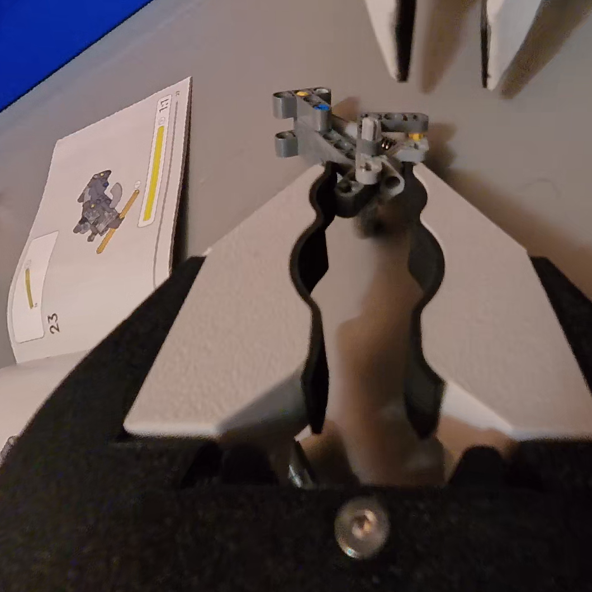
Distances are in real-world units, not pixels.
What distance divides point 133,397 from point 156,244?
0.478ft

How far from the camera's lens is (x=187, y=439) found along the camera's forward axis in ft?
0.231

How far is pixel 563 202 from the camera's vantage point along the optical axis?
126 millimetres

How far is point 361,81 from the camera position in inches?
6.92

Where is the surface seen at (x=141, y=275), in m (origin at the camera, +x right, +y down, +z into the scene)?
(-0.065, -0.012, 0.211)

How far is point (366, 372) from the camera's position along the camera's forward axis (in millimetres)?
154

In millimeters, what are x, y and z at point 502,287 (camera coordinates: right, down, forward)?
(41, -2, 84)

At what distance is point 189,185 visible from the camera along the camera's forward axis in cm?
21.9

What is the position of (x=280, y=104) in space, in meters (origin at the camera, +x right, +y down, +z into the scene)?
(-0.005, -0.070, 0.155)

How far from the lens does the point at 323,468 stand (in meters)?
0.157

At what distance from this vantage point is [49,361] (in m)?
0.233

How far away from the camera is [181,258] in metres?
0.211

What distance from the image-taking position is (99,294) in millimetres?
224
